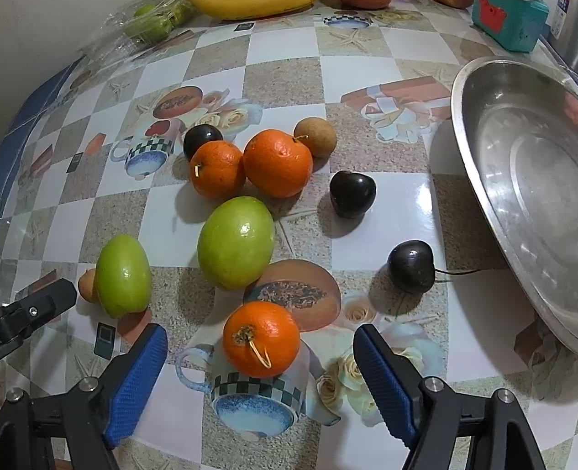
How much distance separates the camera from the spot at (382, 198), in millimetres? 160 mm
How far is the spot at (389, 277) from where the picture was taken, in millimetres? 143 mm
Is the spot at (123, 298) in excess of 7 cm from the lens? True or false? true
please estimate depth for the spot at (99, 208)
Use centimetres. 19.9 cm
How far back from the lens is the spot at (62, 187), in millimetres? 224 mm
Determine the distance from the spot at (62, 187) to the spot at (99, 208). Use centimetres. 8.7 cm
